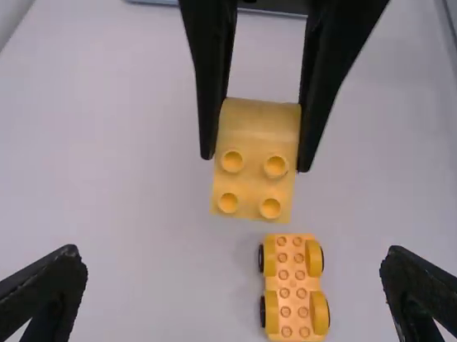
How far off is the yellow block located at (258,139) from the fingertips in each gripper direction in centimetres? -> right by 1.0 cm, up by 2.1 cm, forward by 4.2 cm
